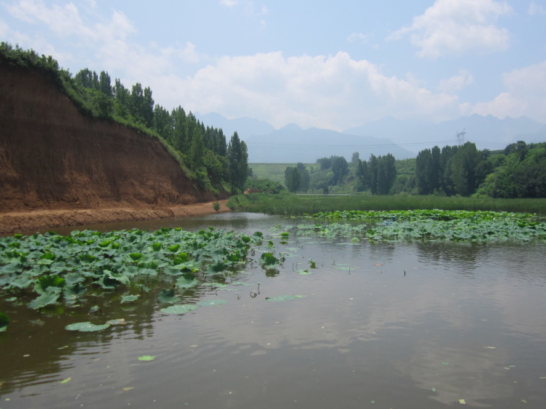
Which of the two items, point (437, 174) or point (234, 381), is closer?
point (234, 381)

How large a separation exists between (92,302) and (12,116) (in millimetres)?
19971

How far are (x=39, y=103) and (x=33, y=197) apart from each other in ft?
19.4

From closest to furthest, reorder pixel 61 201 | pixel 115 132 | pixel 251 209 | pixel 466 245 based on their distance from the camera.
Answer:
1. pixel 466 245
2. pixel 61 201
3. pixel 115 132
4. pixel 251 209

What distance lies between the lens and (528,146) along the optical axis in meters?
67.4

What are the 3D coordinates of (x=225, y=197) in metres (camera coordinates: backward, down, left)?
(-52.85, -0.99, 6.36)

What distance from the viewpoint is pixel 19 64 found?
22.9 metres

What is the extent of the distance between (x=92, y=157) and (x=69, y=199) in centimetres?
419

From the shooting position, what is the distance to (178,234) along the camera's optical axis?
1474cm

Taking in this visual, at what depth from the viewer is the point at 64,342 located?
545 cm

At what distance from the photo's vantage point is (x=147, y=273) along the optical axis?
27.7 ft

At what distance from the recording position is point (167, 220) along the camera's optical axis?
29.0 metres

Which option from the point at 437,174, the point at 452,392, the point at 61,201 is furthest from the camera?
the point at 437,174

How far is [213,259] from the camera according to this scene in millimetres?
10651

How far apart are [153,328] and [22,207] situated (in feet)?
64.3

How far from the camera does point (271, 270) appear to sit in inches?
406

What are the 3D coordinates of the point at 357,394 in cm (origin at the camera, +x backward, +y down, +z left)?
(-404, 199, -88)

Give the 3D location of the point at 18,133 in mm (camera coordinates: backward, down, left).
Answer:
(-22703, -4050, 14398)

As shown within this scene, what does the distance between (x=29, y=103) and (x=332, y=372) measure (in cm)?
2541

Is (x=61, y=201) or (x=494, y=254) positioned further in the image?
(x=61, y=201)

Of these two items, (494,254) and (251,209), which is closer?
(494,254)

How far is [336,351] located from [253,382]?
131 cm

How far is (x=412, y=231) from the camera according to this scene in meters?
18.0
